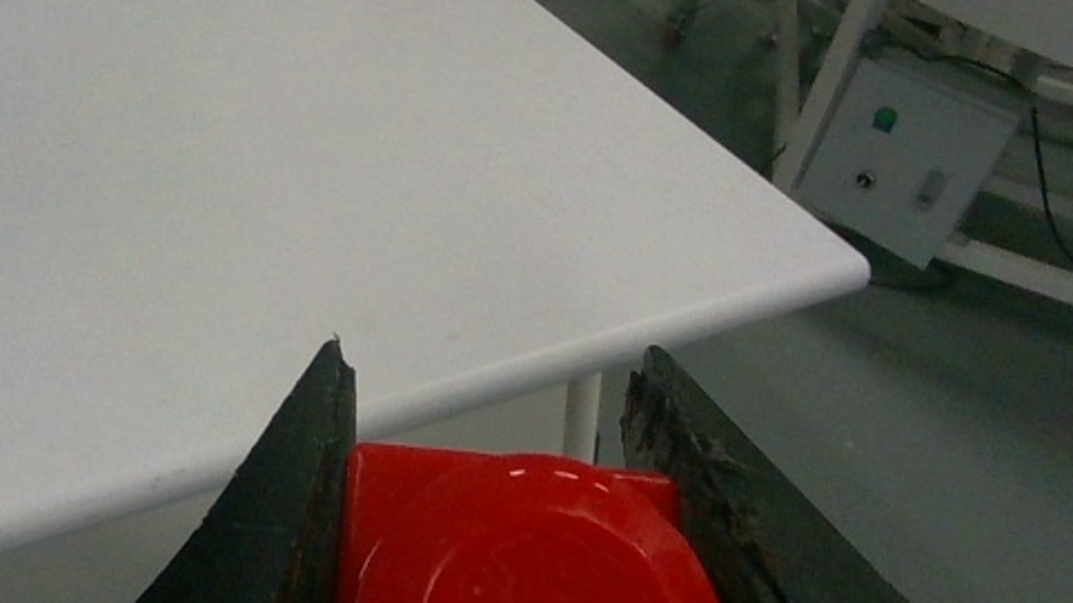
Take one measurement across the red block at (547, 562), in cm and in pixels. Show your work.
Actual span ≈ 3.1 cm
Edge pixels: (339, 562), (700, 562)
Span in the image = 700 − 339 = 361 px
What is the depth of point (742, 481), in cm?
7.7
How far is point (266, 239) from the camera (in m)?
0.508
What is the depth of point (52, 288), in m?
0.453
